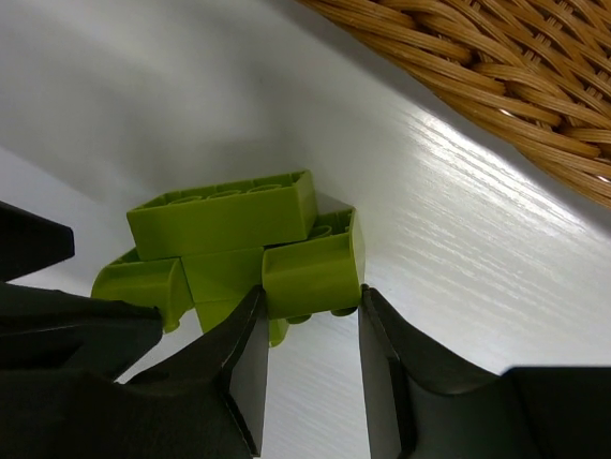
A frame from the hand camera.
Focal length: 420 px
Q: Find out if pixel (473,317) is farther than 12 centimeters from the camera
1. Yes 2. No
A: 1.
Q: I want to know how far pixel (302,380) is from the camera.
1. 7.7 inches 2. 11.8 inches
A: 1.
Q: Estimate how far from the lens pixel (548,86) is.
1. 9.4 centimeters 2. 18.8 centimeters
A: 1.
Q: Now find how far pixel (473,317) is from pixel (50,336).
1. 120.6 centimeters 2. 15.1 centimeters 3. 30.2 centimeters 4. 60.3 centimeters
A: 2.
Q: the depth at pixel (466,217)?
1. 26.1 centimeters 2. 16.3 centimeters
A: 2.
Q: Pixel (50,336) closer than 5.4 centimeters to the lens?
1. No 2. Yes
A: 1.
